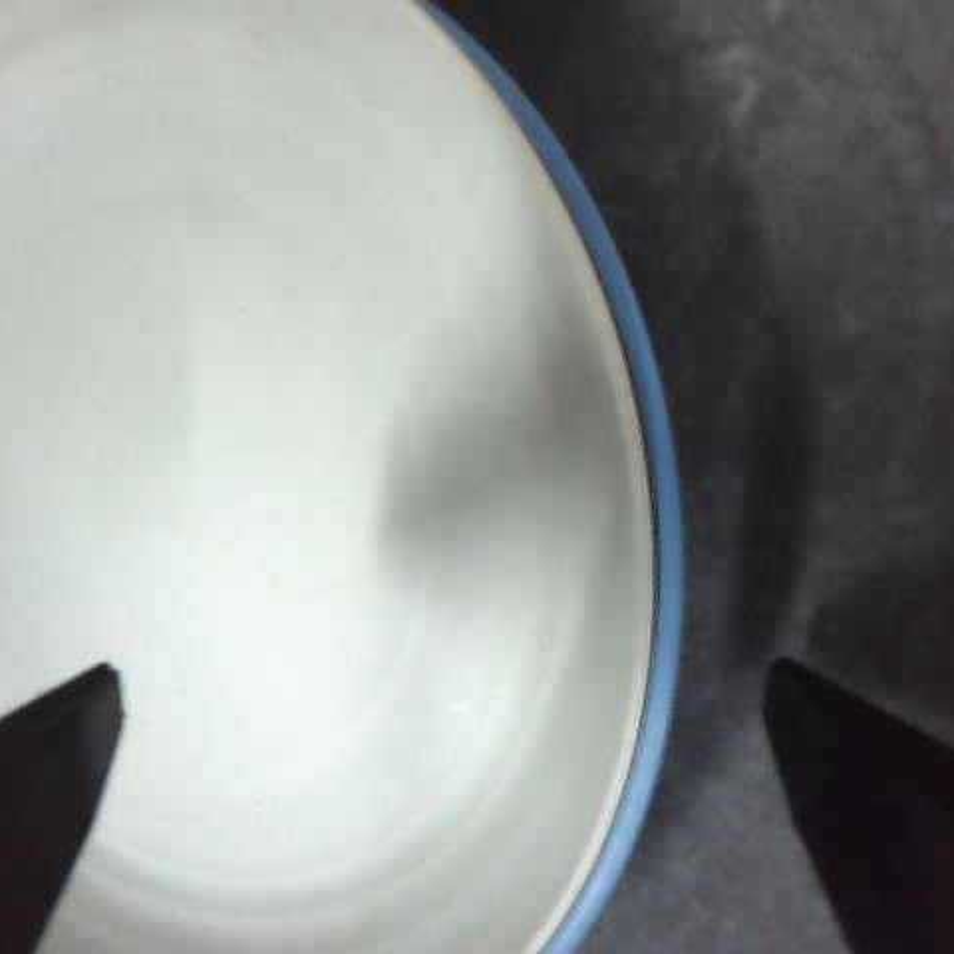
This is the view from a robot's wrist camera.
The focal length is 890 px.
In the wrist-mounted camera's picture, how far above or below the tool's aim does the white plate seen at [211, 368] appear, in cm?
up by 2.8 cm
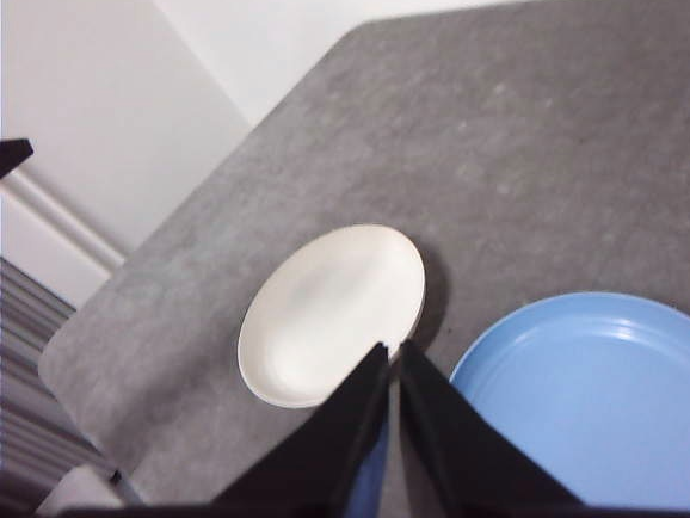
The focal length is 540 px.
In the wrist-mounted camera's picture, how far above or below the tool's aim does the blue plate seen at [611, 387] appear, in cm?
down by 15.9 cm
